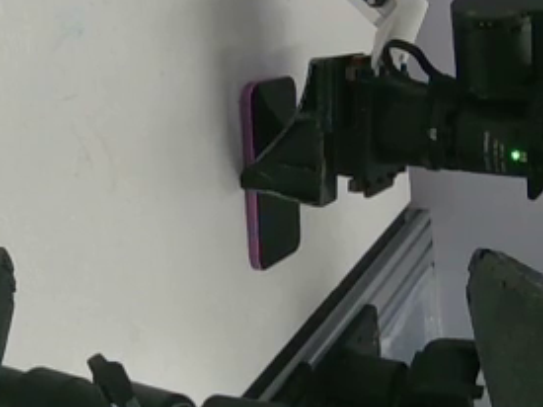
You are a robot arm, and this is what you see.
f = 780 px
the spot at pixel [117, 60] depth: 44.9 centimetres
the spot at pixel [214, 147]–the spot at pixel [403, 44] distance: 14.8 centimetres
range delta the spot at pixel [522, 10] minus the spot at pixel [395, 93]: -7.3 centimetres
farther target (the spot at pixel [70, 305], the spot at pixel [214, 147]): the spot at pixel [214, 147]
